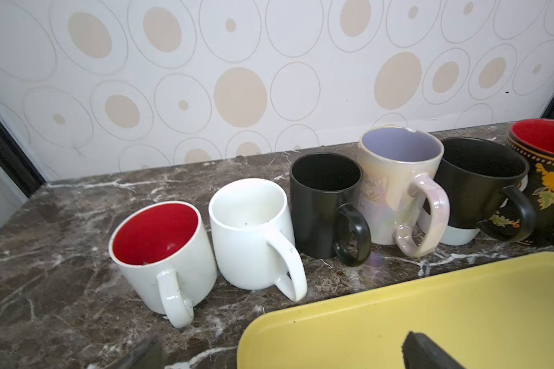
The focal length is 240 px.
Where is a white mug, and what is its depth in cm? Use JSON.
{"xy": [253, 236], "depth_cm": 22.4}
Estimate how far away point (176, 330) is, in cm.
24.7
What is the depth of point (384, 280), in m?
0.277
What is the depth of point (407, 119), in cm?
57.2
